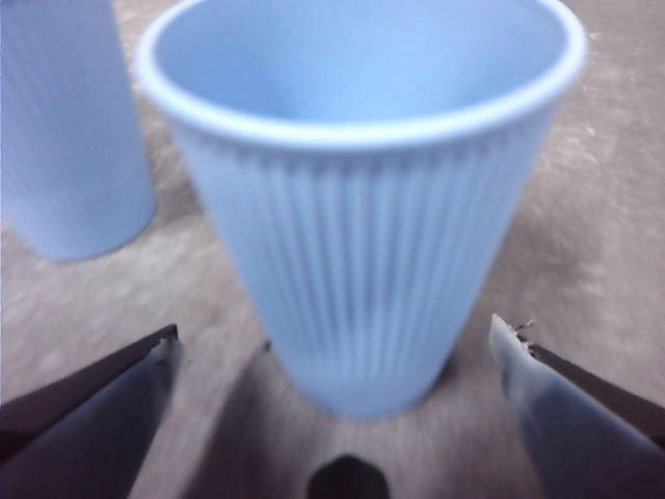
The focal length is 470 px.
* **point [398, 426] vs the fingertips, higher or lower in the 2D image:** lower
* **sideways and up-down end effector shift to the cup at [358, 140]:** right by 2 millimeters / up by 63 millimeters
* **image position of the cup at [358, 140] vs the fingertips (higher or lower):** higher
